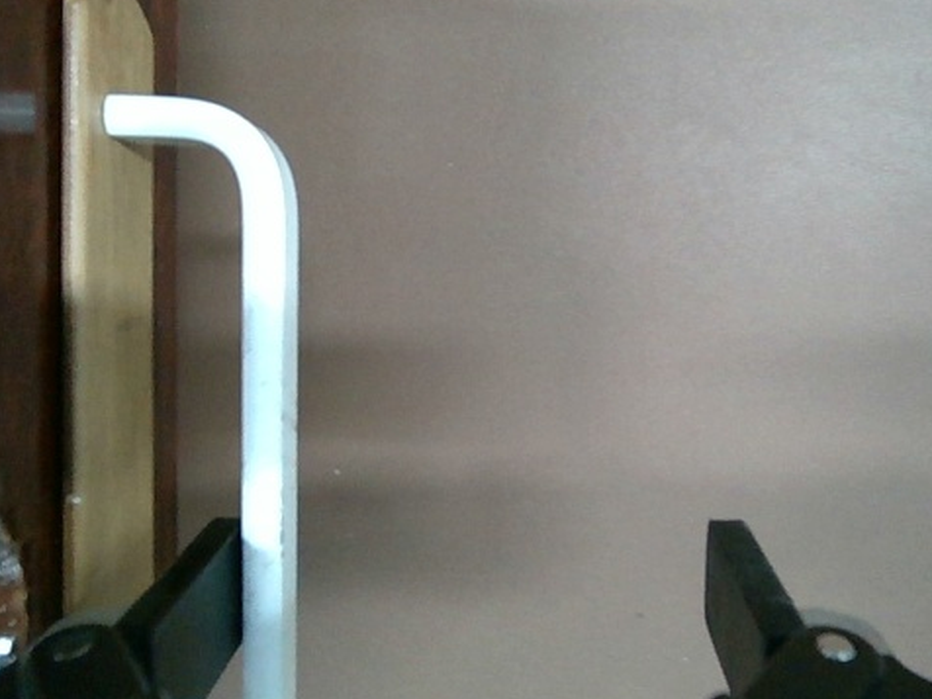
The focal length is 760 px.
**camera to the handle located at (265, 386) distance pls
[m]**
0.134

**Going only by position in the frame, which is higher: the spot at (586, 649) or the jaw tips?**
the jaw tips

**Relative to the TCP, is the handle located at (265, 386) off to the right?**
no

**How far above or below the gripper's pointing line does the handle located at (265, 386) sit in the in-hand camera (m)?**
0.045 up

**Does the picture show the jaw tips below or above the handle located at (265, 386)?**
below

